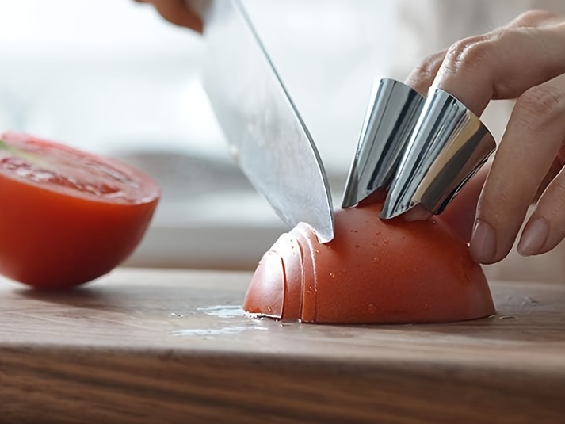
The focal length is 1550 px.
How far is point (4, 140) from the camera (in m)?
0.524
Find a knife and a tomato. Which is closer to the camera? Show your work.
Knife: pixel (252, 93), depth ≈ 52.9 cm
Tomato: pixel (372, 274), depth ≈ 42.3 cm
Depths: 42.3 < 52.9
Closer to the camera: tomato
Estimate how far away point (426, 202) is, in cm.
43.7
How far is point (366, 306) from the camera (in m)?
0.421
